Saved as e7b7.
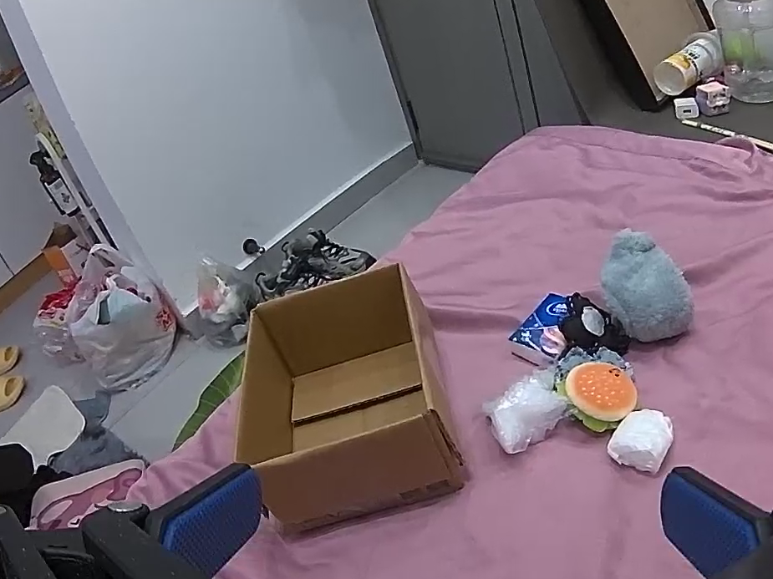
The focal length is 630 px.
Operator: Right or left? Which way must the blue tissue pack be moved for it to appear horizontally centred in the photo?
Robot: left
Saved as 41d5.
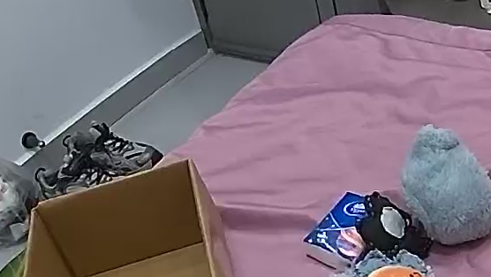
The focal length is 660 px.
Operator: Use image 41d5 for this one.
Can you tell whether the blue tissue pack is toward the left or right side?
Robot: right
